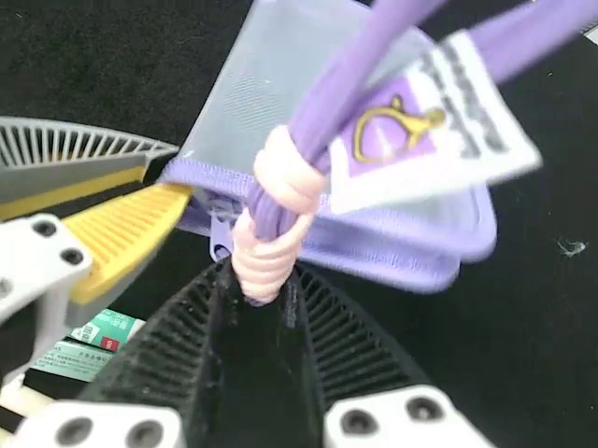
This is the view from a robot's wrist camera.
Operator: Determine whether the spot at pixel (576, 131) is positioned at a distance of less than 0.15 metres from the camera. Write 1 for yes and 0 for no.
Robot: 0
Operator: From the spot at pixel (446, 370), how far is the spot at pixel (168, 110)? Tell me briefly.
Robot: Best guess: 0.241 metres.
Operator: So how far is the spot at pixel (511, 201) from the spot at pixel (259, 356)? Tell me briefly.
Robot: Looks like 0.205 metres.
Operator: What is the distance between the camera and the spot at pixel (446, 370)? Tell me briefly.
Robot: Depth: 0.271 metres.
Operator: So which is further, the spot at pixel (259, 356) or the spot at pixel (345, 18)? Answer in a sentence.
Robot: It would be the spot at pixel (345, 18).
Operator: What's the depth to the spot at pixel (353, 24)? Answer in a sentence.
Robot: It's roughly 0.295 metres from the lens.
Operator: So how far away from us is the spot at pixel (511, 201) in this picture? Tell me briefly.
Robot: Depth: 0.303 metres.
Operator: Please report the distance between the lens and the spot at pixel (168, 110). Answer in a sentence.
Robot: I'd estimate 0.269 metres.
